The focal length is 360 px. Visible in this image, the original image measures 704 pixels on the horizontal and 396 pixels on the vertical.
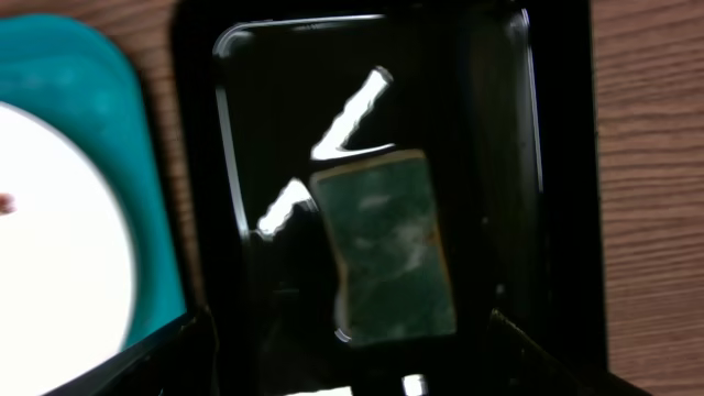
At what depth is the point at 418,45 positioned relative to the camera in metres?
0.191

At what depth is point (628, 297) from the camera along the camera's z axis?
0.671 ft

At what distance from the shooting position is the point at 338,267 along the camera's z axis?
0.655 feet

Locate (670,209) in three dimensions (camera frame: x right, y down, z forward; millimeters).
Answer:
(183, 7, 201)

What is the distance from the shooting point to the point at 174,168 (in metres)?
0.203

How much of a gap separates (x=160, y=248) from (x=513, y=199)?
20.0 centimetres

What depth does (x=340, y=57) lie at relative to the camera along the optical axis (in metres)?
0.192

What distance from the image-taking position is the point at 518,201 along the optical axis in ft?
0.640

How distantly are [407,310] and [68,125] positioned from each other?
0.217 metres

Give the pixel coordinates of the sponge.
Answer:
(385, 248)

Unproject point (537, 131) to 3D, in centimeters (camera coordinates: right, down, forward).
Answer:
(10.2, -3.5, 19.2)

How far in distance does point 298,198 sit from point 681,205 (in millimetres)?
216

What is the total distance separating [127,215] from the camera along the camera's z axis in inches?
7.96

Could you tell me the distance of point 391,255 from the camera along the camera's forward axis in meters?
0.196

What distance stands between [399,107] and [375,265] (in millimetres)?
87
